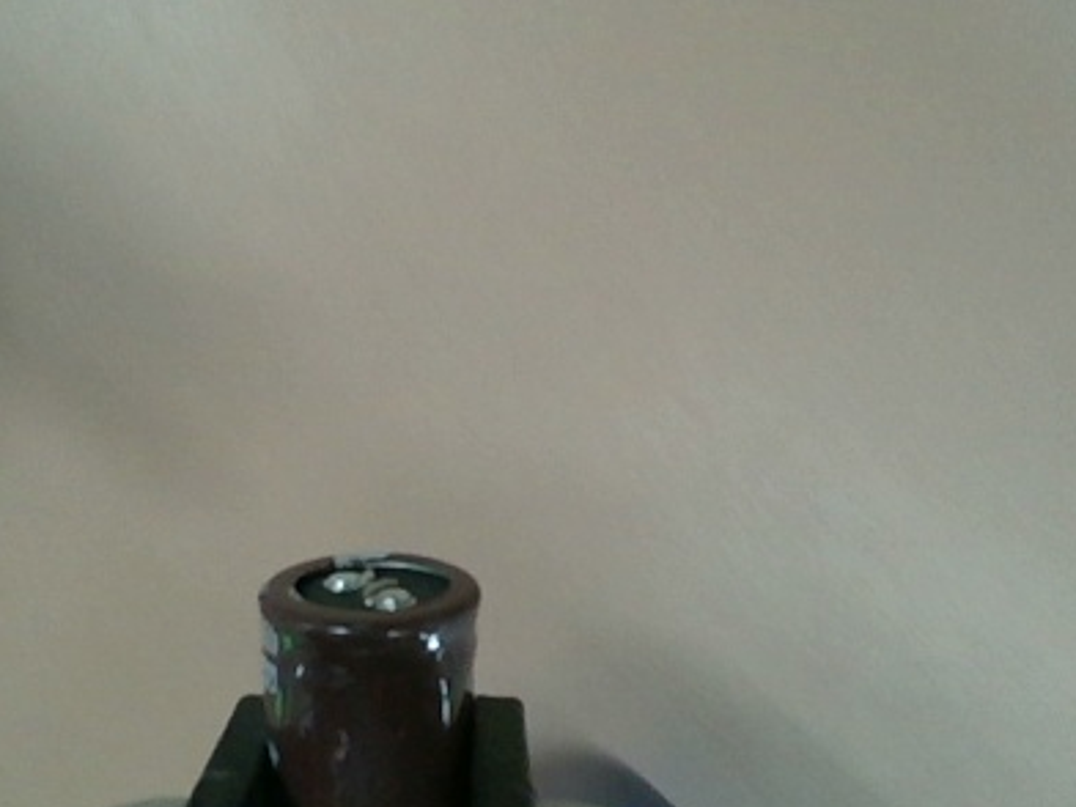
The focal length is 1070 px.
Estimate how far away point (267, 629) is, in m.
0.134
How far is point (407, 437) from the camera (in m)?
0.313
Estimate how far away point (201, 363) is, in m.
0.310
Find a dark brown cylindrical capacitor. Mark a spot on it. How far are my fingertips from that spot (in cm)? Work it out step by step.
Where the fingertips would meet: at (375, 795), depth ~ 16.4 cm
Dark brown cylindrical capacitor: at (369, 635), depth ~ 12.7 cm
Forward = object depth - fingertip depth = 12.7 - 16.4 = -3.7 cm
Right of the fingertips ~ 0.2 cm
Down from the fingertips ~ -3.3 cm
Straight-line distance = sqrt(forward**2 + right**2 + down**2) = sqrt((-3.7)**2 + 0.2**2 + (-3.3)**2) = 5.0 cm
